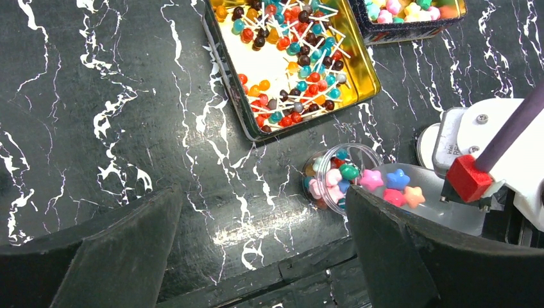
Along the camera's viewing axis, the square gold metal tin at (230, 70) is 11.9 in out.
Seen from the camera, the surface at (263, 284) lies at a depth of 13.5 in.
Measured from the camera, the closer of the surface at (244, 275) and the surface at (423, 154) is the surface at (244, 275).
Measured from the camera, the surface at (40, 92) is 11.3 in away.
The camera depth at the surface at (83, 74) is 11.8 in.
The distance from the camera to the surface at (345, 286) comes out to 14.4 in.
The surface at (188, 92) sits 12.9 in from the camera.
